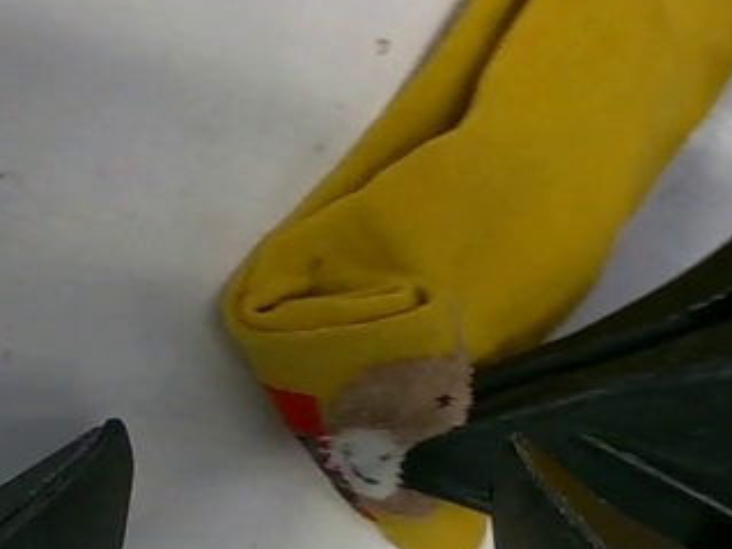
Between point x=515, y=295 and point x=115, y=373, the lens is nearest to point x=115, y=373.
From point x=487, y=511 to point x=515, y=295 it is 2in.
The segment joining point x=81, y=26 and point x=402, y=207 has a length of 3in.
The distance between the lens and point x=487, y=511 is 7in.
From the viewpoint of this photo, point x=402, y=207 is 7in away.
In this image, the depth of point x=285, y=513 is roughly 7in.
